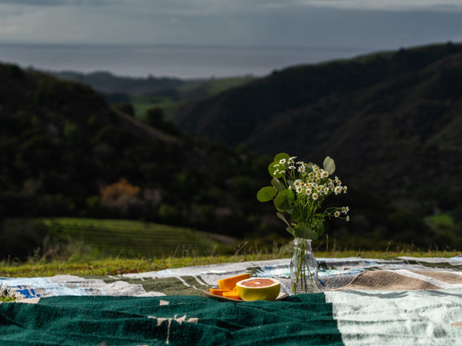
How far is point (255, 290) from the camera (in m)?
4.48
